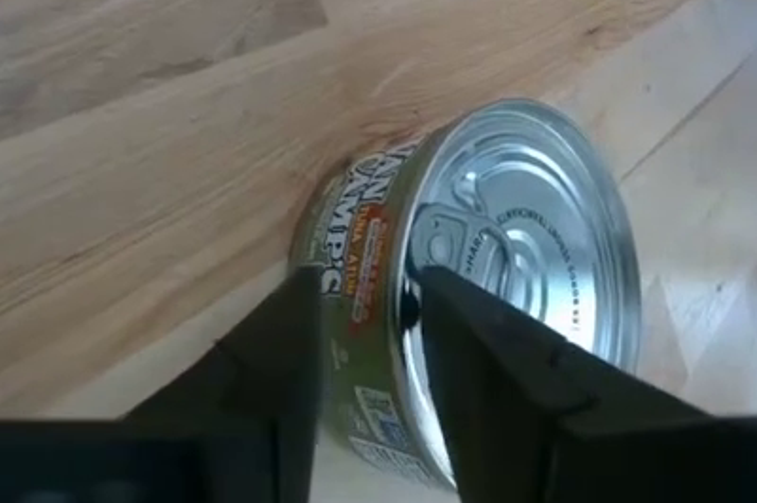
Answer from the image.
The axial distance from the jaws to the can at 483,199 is 2.1 cm.
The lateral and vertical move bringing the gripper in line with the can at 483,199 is 2.3 cm to the right and 1.0 cm up.
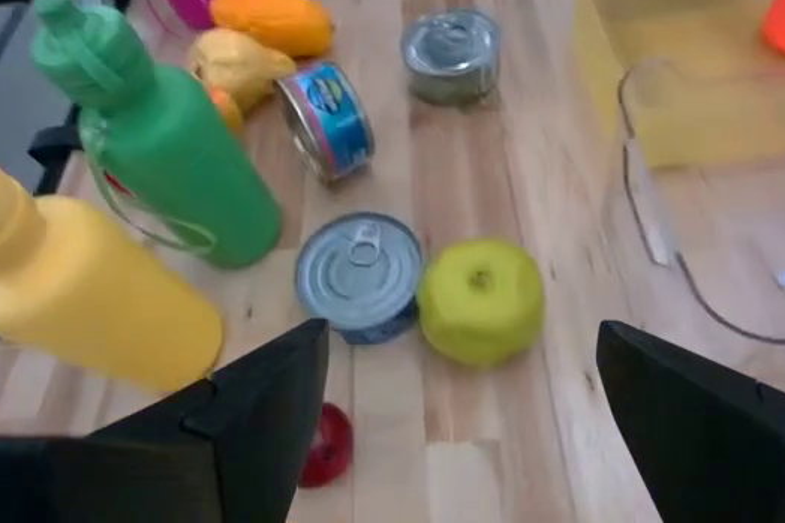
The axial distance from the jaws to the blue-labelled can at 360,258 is 20.9 cm.
